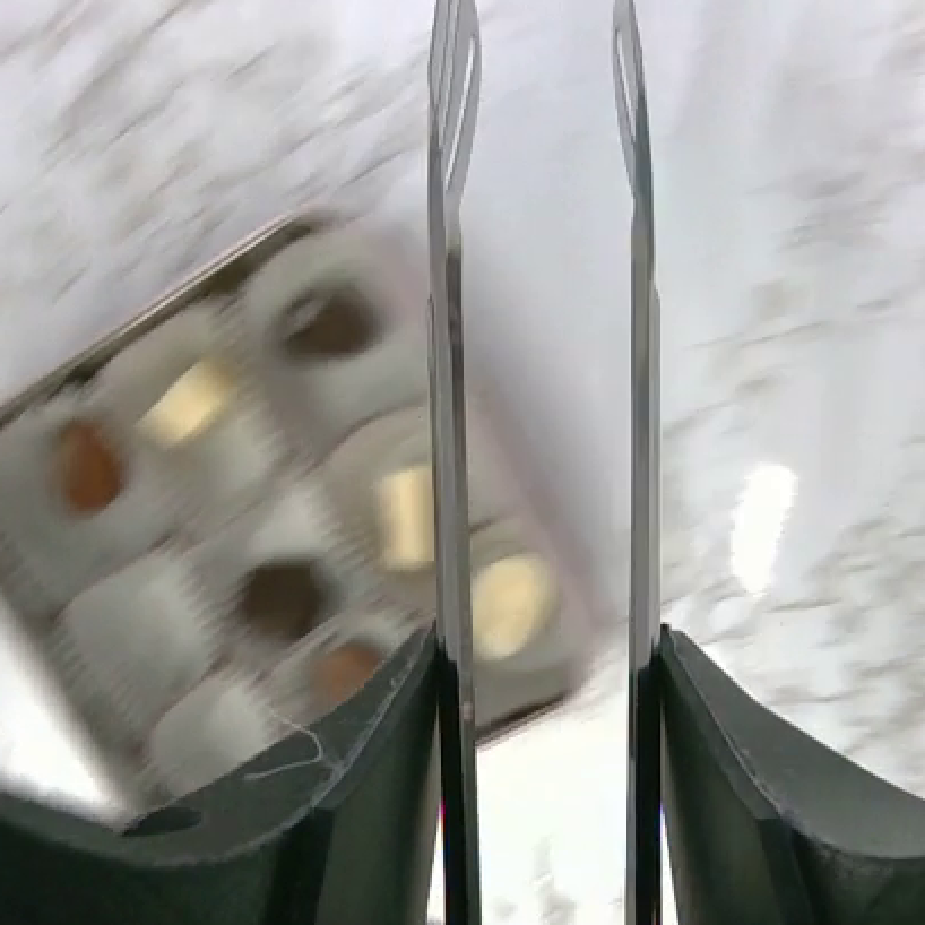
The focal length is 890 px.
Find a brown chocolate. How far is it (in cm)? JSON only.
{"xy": [89, 462], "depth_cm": 32.4}
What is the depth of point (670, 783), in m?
0.123
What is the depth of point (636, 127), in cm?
30.4
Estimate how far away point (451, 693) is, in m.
0.140
